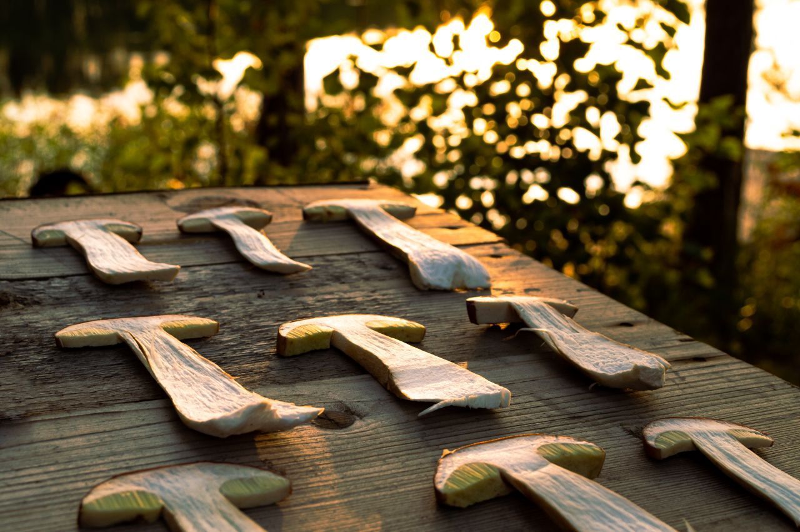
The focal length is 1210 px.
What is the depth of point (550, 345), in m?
0.573
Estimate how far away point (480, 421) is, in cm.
53.0
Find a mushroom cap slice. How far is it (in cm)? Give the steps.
Position in the image: (190, 374)
Edges: (77, 324), (291, 427)
Span in the image = sqrt((291 - 77)^2 + (427 - 324)^2) = 237 px
Actual span ≈ 10.5 cm
Depth = focal length * actual span / span in the image = 1210 * 10.5 / 237 = 53.6 cm
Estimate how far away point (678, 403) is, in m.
0.550
